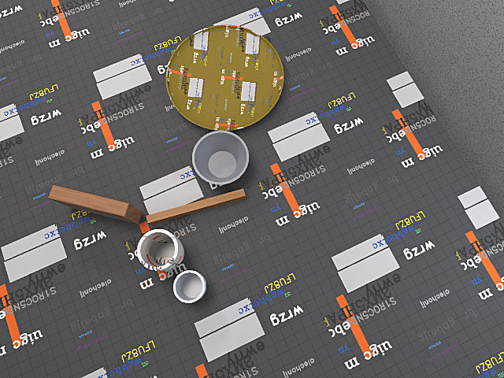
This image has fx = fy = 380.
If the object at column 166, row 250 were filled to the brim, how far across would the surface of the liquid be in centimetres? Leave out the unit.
4
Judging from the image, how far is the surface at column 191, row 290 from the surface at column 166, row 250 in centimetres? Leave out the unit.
7
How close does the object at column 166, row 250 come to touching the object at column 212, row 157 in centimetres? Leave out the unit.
9
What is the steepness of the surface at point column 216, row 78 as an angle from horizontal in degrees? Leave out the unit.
0
